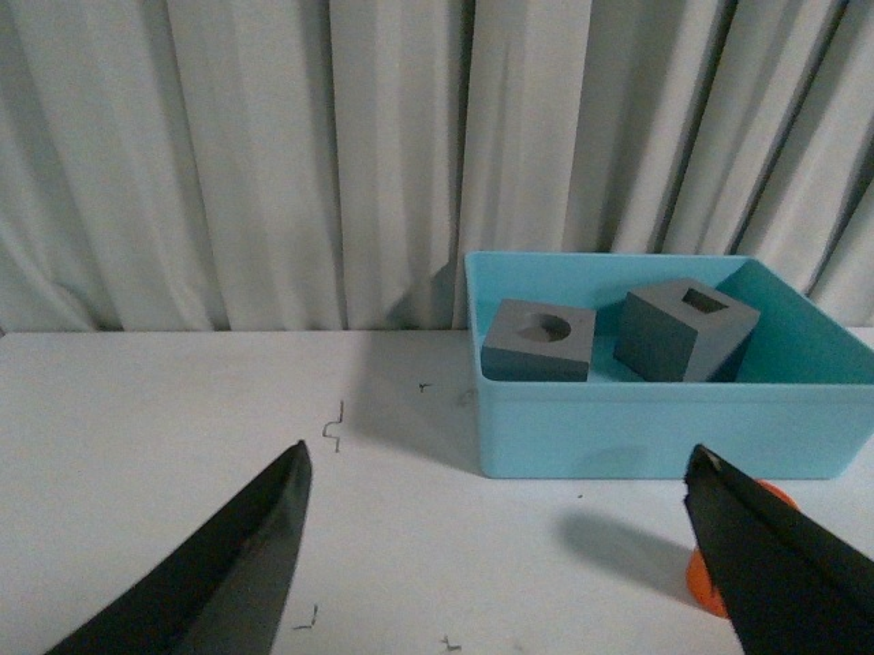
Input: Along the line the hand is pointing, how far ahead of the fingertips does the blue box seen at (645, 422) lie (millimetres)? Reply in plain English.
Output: The blue box seen at (645, 422) lies ahead of the gripper tips, along the gripper axis, by 237 mm.
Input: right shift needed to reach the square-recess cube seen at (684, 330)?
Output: Yes.
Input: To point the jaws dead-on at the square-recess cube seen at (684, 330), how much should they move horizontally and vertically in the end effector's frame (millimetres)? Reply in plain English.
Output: The sideways and vertical offset from the gripper's axis to the square-recess cube seen at (684, 330) is 217 mm to the right and 173 mm down.
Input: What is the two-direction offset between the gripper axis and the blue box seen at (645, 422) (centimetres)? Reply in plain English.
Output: Aligning the claw with the blue box seen at (645, 422) in the gripper's own frame takes 14.5 cm to the right and 18.6 cm down.
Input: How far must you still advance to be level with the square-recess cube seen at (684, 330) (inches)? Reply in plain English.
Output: The remaining forward travel before the fingers are even with the square-recess cube seen at (684, 330) is 13.8 in.
